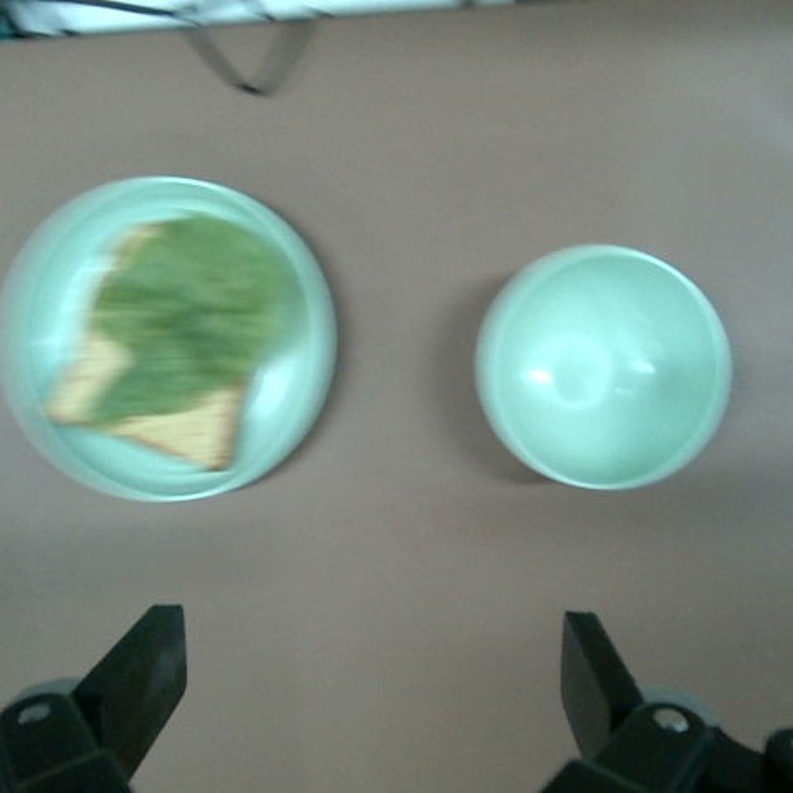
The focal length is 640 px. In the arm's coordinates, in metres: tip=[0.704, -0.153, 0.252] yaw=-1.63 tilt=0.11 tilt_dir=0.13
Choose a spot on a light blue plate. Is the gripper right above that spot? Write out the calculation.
Light blue plate: at (48, 296)
Where the gripper would land: (408, 507)
Gap right in the picture ≈ -0.226 m
Gap up in the picture ≈ 0.140 m
Picture right, in the arm's axes = (cos(yaw), sin(yaw)) = (cos(-1.63), sin(-1.63)) = (-0.059, -0.998)
Picture up, in the arm's axes = (-sin(yaw), cos(yaw)) = (0.998, -0.059)
Move = gap right × picture right + gap up × picture up = -0.226 × (-0.059, -0.998) + 0.140 × (0.998, -0.059) = (0.153, 0.217) m
Goal = tip + move = (0.704, -0.153) + (0.153, 0.217) = (0.857, 0.064) m
Distance to move = √(0.153² + 0.217²) = 0.266 m
Lined up (within 0.02 m)? 0.266 ≥ 0.02, so no
